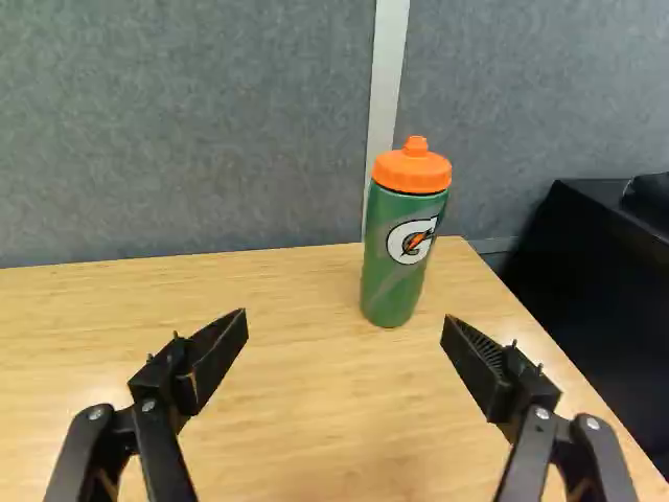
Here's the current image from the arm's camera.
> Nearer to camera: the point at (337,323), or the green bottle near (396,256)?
The green bottle near (396,256)
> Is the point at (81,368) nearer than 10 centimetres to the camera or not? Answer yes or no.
No
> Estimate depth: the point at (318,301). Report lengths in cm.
35.1 centimetres
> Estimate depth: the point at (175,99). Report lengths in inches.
12.5 inches
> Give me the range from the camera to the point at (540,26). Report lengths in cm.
32.3 centimetres
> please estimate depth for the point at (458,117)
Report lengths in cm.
38.3 centimetres
